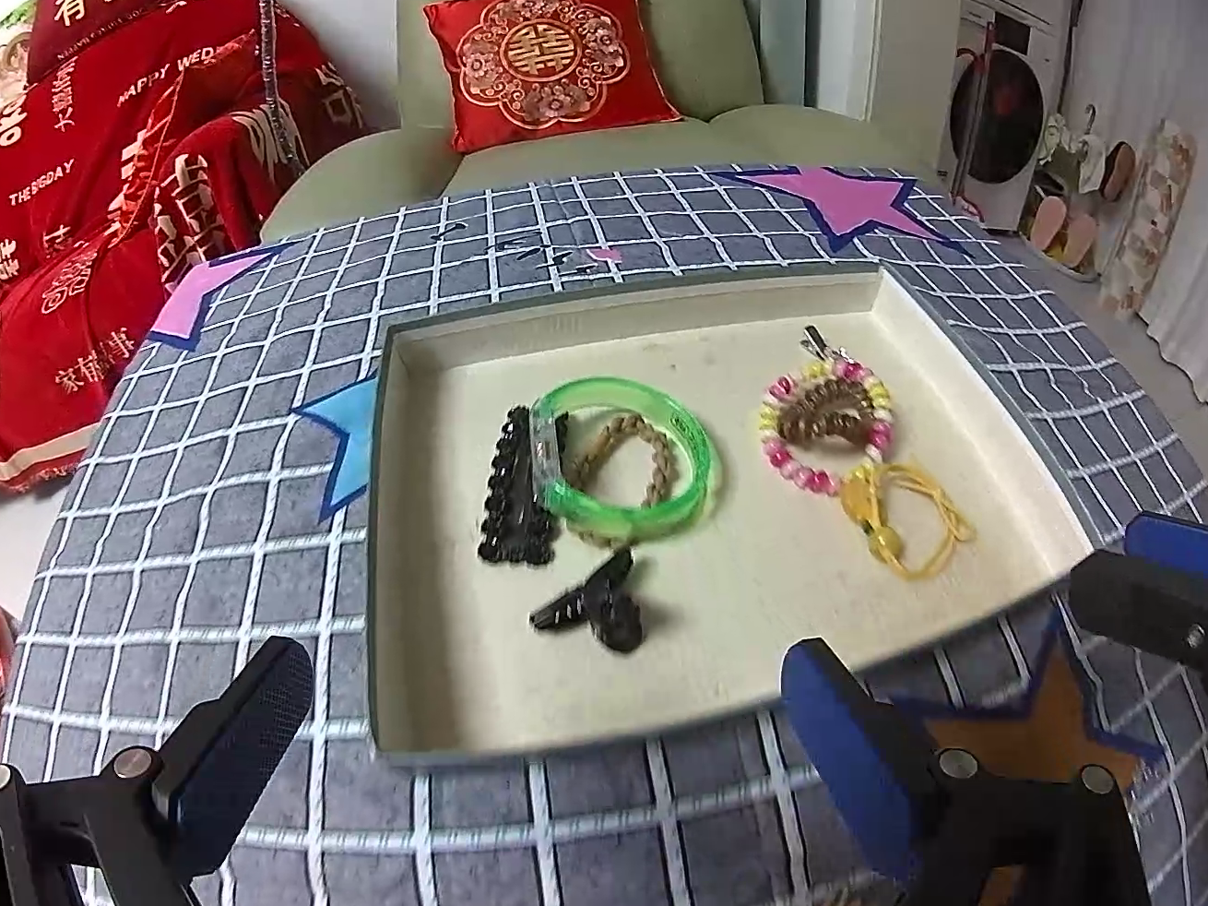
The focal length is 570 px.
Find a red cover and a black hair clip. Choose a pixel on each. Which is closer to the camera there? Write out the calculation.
Red cover: pixel (551, 57), depth ≈ 80.5 cm
Black hair clip: pixel (598, 603), depth ≈ 19.0 cm
Comparison: 19.0 < 80.5
Closer: black hair clip
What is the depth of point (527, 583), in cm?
21.1
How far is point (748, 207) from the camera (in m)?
0.40
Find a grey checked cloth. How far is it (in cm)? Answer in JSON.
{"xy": [623, 887], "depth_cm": 14.1}
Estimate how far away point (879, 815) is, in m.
0.06
